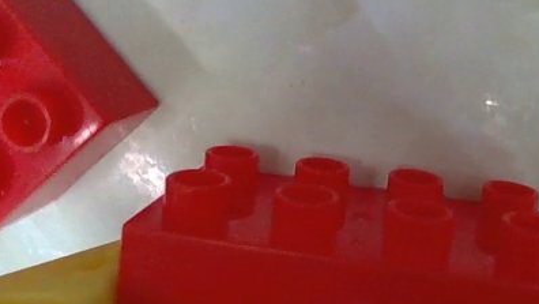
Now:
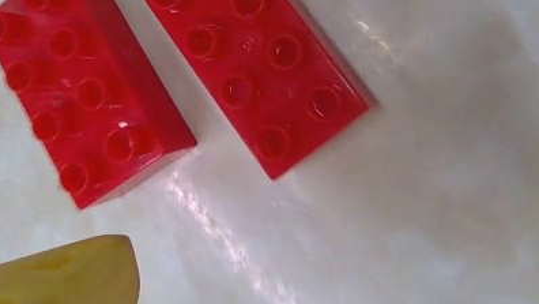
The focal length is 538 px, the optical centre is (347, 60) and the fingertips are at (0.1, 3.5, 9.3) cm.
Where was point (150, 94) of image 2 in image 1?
out of view
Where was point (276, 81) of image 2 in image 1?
out of view
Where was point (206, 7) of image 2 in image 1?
out of view
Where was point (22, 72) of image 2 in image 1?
out of view
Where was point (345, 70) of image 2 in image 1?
[89, 59]
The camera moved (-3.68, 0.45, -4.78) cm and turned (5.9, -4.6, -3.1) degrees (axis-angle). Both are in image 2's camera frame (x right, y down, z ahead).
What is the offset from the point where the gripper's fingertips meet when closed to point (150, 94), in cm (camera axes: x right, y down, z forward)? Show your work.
In image 1: out of view, so can't triangulate
Estimated depth: about 15.3 cm
Right of the camera = (x - centre x) * depth / focal length = (150 - 347) * 15.3 / 538 = -5.6 cm
Down from the camera = (y - centre y) * depth / focal length = (94 - 60) * 15.3 / 538 = 1.0 cm
Offset = (right, down, depth) - fingertips = (-5.6, 1.0, 15.3) - (0.1, 3.5, 9.3) = (-5.7, -2.5, 6.0) cm
Between the fingers? no
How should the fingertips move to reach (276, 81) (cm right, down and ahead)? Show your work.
In image 1: out of view, so can't triangulate
Estimated depth: about 13.7 cm
Right of the camera = (x - centre x) * depth / focal length = (276 - 347) * 13.7 / 538 = -1.8 cm
Down from the camera = (y - centre y) * depth / focal length = (81 - 60) * 13.7 / 538 = 0.5 cm
Offset = (right, down, depth) - fingertips = (-1.8, 0.5, 13.7) - (0.1, 3.5, 9.3) = (-1.9, -3.0, 4.4) cm
Between the fingers? no
